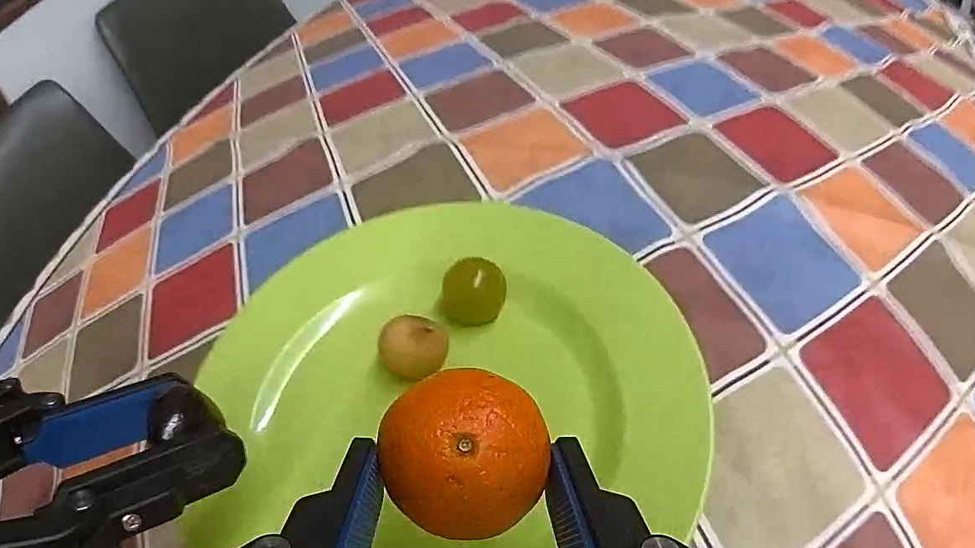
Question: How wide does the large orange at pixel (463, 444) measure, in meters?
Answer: 0.038 m.

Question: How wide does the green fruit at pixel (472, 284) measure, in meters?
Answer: 0.027 m.

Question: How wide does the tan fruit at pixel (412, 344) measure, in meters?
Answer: 0.028 m.

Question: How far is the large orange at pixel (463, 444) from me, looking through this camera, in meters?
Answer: 0.107 m.

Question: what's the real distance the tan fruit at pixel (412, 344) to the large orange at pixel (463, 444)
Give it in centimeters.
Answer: 10.1 cm.

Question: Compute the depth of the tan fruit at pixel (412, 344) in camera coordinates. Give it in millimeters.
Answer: 205 mm.

